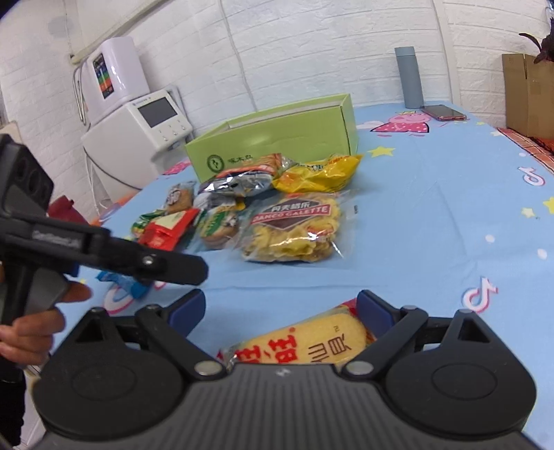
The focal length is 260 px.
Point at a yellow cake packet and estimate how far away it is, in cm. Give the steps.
Location: (331, 174)
Edge pixels: (282, 174), (353, 173)
Apparent size = sqrt((353 - 282)^2 + (174 - 173)^2) = 71 px
True size: about 8.4 cm
Distance = focal length * true size / apparent size = 260 * 8.4 / 71 = 30.8 cm
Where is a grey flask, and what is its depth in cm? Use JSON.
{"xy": [407, 60], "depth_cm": 53.7}
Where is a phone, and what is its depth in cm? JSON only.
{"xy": [441, 113], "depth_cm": 48.9}
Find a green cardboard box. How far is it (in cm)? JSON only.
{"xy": [308, 130], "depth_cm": 35.0}
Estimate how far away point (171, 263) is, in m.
0.14
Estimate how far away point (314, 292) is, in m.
0.20
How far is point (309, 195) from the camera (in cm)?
26.6
